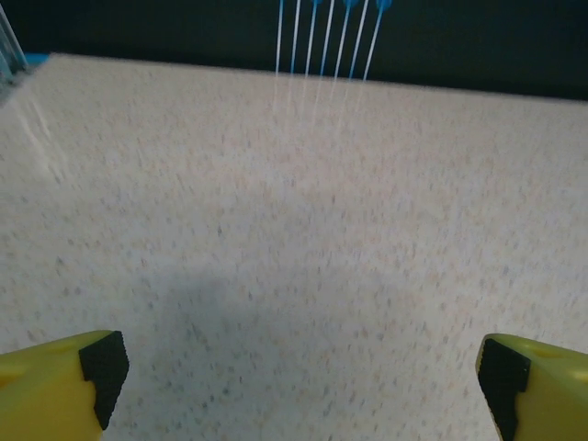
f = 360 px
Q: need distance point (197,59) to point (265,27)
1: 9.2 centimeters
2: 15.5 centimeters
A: 1
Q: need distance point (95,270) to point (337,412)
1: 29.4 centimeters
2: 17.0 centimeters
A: 2
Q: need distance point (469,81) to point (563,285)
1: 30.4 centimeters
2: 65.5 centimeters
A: 1
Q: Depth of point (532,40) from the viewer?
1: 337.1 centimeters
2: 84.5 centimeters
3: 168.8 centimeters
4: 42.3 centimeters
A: 4
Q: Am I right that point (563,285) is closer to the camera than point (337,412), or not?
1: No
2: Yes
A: 1
